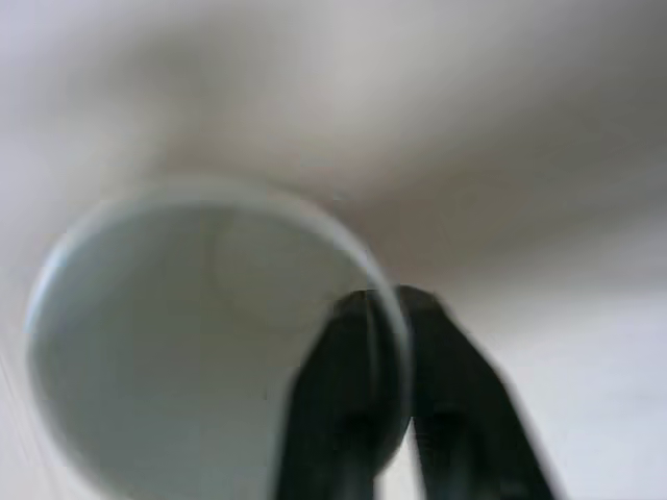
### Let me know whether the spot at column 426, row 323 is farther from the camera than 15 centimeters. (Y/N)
N

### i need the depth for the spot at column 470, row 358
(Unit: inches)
That's 2.7 inches.

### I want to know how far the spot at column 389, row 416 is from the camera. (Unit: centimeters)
Around 6.8 centimeters.

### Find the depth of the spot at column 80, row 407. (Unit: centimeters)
I'd say 8.1 centimeters.

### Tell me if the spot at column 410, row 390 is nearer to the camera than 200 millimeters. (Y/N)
Y

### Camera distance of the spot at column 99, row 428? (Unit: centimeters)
It's 8.1 centimeters away.

